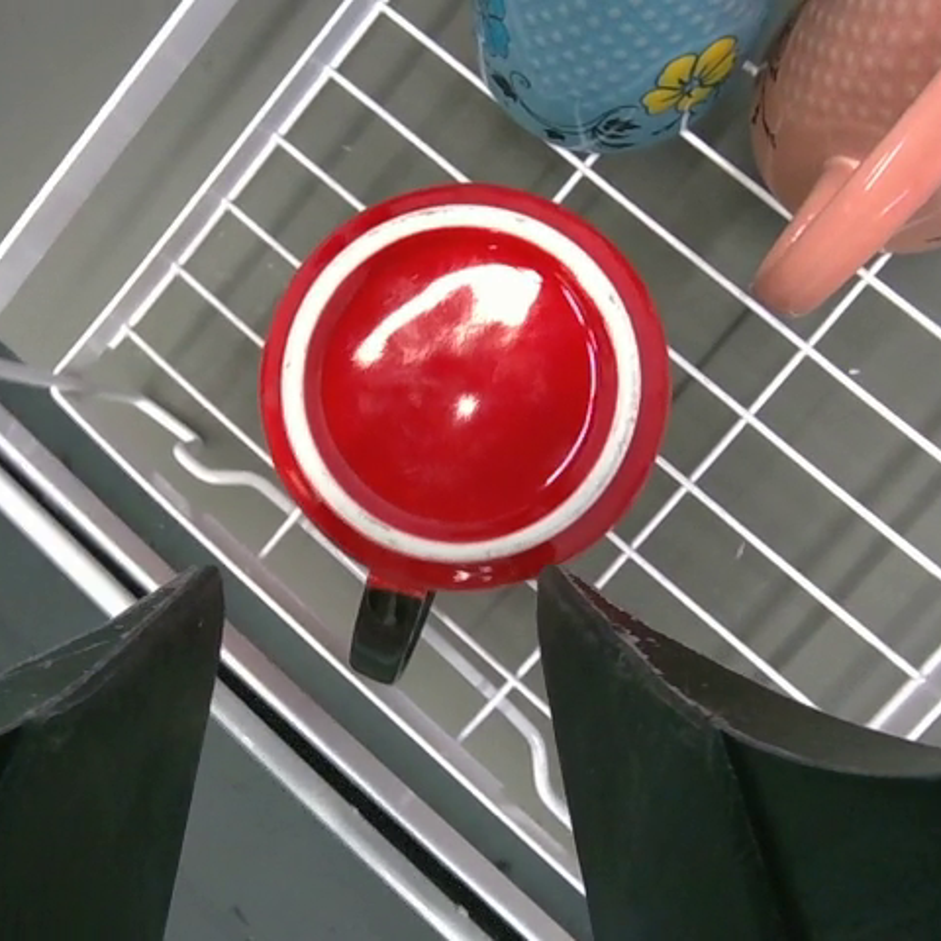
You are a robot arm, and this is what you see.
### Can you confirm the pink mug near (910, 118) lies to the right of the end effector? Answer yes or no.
Yes.

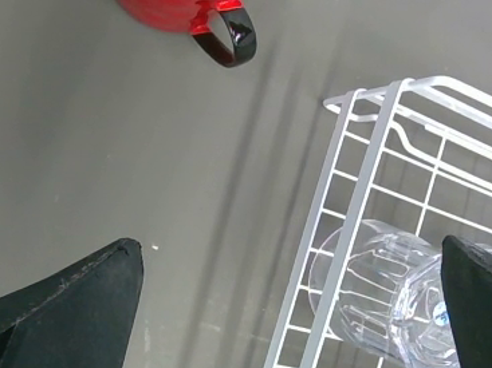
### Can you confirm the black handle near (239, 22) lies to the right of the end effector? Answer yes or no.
No.

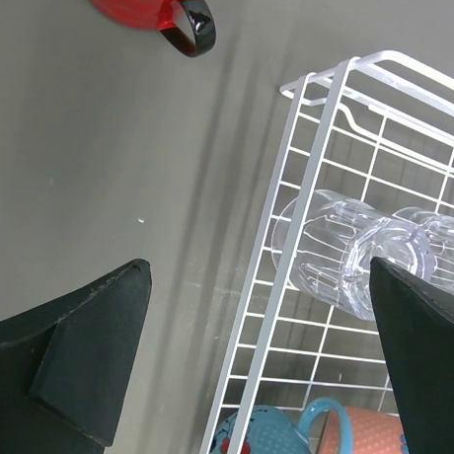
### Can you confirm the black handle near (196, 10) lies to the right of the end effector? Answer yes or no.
No.

